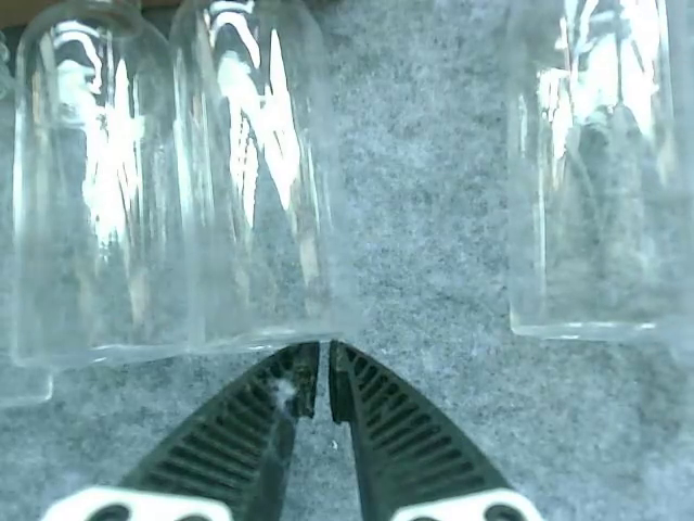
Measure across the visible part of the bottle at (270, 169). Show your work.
Physical span ~ 4.7 cm
Edge pixels: (181, 178), (336, 163)
Span in the image = sqrt((336 - 181)**2 + (178 - 163)**2) = 156 px
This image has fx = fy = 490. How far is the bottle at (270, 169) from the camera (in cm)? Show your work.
Distance = focal length * physical span / span in the image = 490 * 4.7 / 156 = 14.8 cm
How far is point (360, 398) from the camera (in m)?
0.103
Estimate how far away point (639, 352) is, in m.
0.131
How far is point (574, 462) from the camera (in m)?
0.128
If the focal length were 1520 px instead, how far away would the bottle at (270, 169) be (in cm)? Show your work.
Distance = focal length * physical span / span in the image = 1520 * 4.7 / 156 = 45.8 cm
